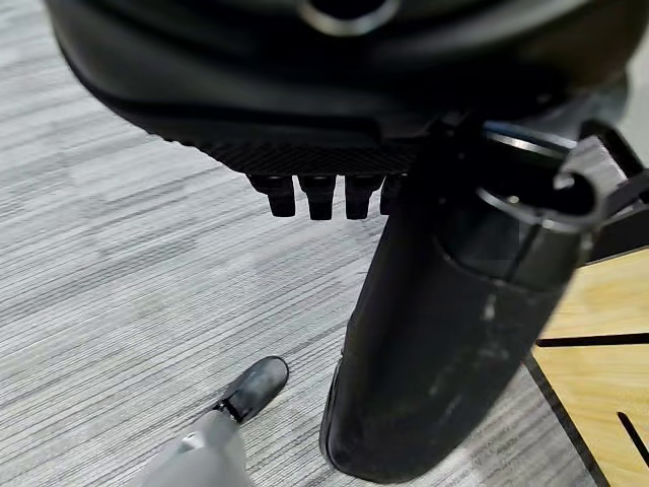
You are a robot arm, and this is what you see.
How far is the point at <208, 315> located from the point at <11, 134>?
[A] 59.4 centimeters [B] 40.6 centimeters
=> A
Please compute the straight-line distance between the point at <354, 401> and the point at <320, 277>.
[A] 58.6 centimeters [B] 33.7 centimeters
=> A
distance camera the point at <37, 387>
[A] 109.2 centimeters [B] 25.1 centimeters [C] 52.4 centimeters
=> C
